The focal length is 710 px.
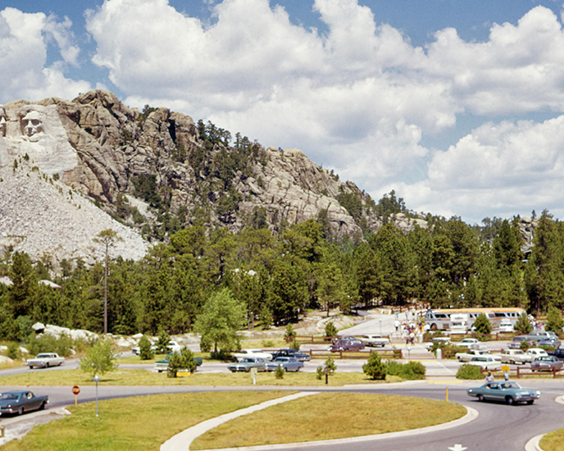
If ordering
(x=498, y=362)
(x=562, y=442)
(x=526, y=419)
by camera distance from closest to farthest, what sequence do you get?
(x=562, y=442) → (x=526, y=419) → (x=498, y=362)

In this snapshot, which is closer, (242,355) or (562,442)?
(562,442)

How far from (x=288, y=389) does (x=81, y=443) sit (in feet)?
73.8

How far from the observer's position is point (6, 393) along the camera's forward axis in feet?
169

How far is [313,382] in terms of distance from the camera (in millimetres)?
63407

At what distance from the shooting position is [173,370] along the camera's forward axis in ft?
229

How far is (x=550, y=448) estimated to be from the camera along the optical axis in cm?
3466

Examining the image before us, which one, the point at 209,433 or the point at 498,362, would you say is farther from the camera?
the point at 498,362

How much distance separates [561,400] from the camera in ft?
167

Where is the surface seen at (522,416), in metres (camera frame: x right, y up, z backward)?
(15.66, -12.49, -44.45)

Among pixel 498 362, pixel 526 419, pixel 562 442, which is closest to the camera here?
pixel 562 442

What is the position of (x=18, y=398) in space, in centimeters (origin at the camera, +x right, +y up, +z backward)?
(-1836, -1223, -4995)

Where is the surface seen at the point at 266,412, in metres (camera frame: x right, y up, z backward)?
(-1.02, -12.91, -47.90)

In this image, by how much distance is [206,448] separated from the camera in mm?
38039

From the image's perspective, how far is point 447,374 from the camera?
69.7 meters

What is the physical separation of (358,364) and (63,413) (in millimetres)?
37554

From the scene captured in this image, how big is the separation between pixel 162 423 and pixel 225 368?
1286 inches

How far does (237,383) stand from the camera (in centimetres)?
6470

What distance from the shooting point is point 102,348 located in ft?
222

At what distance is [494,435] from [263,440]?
1320cm

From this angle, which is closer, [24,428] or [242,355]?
[24,428]

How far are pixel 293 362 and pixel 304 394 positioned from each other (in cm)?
1831

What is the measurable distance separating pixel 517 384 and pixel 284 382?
21.9 meters
